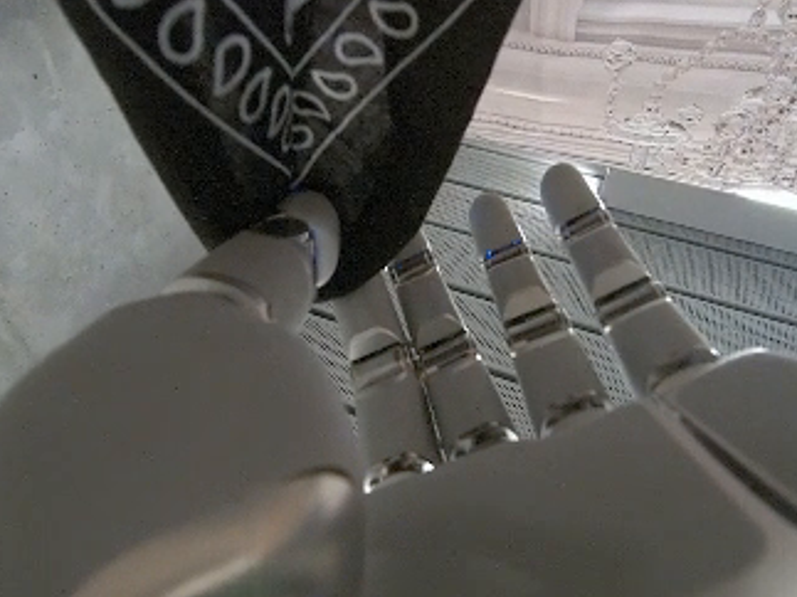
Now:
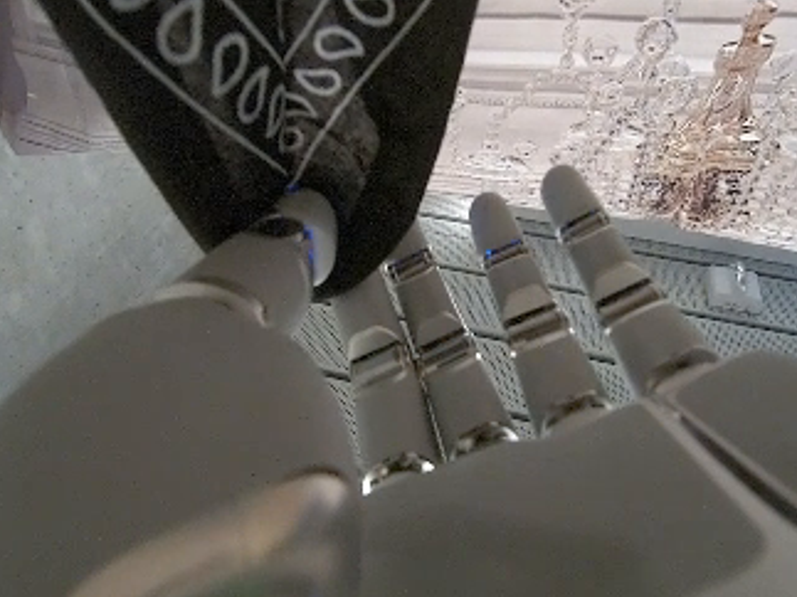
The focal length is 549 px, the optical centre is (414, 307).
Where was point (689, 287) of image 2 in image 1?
[796, 297]
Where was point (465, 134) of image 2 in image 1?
[625, 95]
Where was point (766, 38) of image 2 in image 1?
out of view
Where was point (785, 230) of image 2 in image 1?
out of view
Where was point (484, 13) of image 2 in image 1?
out of view
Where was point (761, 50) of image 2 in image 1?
out of view
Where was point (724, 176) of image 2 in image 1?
out of view
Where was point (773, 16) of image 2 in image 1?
out of view
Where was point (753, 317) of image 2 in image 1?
out of view
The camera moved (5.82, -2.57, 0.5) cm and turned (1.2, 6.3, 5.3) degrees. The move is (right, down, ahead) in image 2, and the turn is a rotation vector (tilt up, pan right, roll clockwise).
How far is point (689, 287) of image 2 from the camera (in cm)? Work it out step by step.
Match in image 1: (796, 297)
Lens distortion: small
Without the rotation = (796, 297) rotated by (-1.2, -6.3, -5.3) degrees = (710, 279)
Parallax in x = 710 - 689 = 21 px
Pixels from centre = 710 - 414 = 296 px
Depth = (focal length * move right - pixels from centre * move ahead) / parallax = (549 * 5.82 - 296 * 0.5) / 21 = (3195.18 - 148) / 21 = 3047.18 / 21 = 145.1 cm
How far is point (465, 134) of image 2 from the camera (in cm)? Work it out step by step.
Match in image 1: (625, 95)
Lens distortion: small, but non-square pixels can throw off triangulation
Estimated depth ~ 41.5 cm
